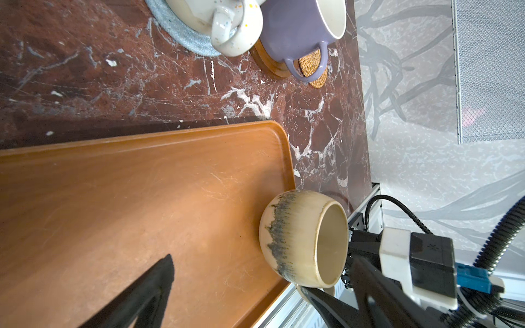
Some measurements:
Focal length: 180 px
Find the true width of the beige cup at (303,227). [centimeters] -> The physical width of the beige cup at (303,227) comes out to 11.3 centimeters.
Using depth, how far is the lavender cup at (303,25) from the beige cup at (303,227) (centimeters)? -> A string stretched from the lavender cup at (303,25) to the beige cup at (303,227) would measure 20.8 centimeters.
